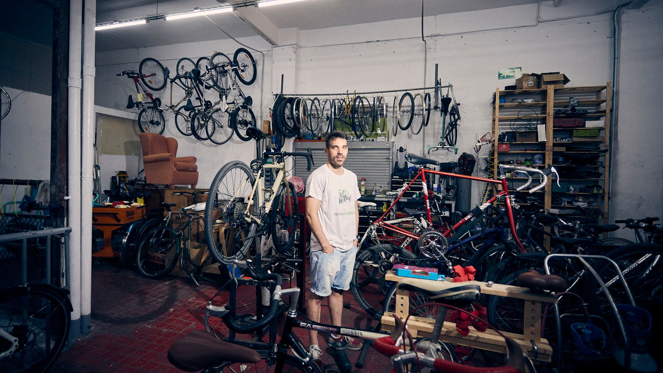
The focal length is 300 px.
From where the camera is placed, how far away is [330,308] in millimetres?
2393

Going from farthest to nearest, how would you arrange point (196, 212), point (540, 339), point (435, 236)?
point (196, 212), point (435, 236), point (540, 339)

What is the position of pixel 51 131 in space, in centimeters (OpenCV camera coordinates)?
(-227, -45, 245)

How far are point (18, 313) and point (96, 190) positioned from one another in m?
4.24

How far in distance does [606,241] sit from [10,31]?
1159 cm

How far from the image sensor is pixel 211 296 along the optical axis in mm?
3604

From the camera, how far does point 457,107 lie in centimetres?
567

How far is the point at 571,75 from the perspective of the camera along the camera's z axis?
5246 millimetres

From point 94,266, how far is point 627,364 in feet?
19.8

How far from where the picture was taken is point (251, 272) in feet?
5.66

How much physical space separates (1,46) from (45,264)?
7201mm

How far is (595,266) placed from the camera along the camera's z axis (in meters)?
2.52

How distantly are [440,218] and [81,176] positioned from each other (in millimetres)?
3758

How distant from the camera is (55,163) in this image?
2510mm

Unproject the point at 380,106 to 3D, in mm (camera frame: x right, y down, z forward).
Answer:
(928, -1533, 5793)

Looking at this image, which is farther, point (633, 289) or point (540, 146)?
point (540, 146)

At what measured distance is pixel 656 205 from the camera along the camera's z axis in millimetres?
4840

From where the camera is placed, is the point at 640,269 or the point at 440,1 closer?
the point at 640,269

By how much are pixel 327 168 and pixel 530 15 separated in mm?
5513

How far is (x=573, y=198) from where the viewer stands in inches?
204

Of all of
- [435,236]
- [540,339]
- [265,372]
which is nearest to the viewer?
[540,339]

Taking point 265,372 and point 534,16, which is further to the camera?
point 534,16

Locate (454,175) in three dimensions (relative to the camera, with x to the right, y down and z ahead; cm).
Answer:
(132, -12, 324)
